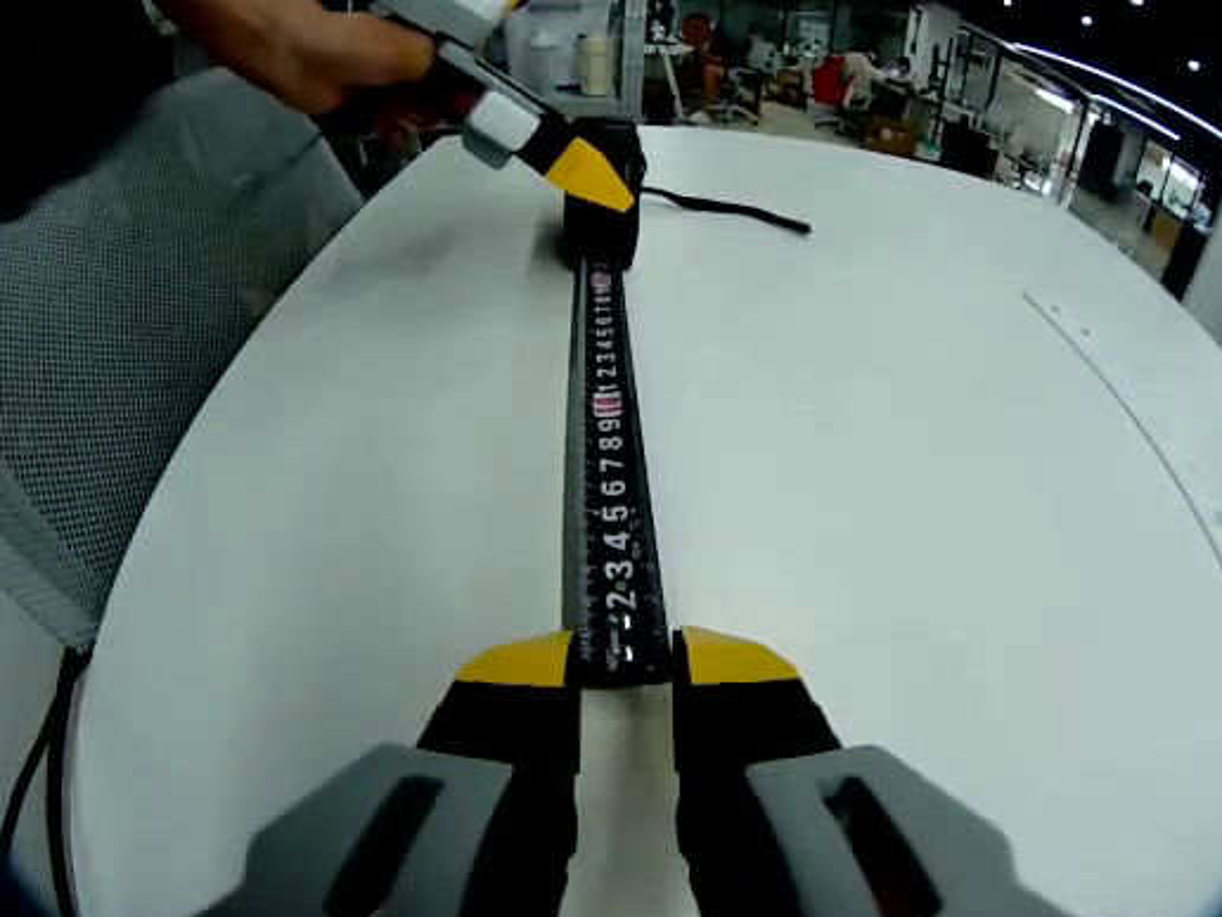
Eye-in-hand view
<question>depth of the tape measure at (616, 579)
[cm]</question>
<answer>13.0 centimetres.</answer>
<question>Could a parallel gripper set to 4 centimetres close around the tape measure at (616, 579)?</question>
<answer>Yes.</answer>
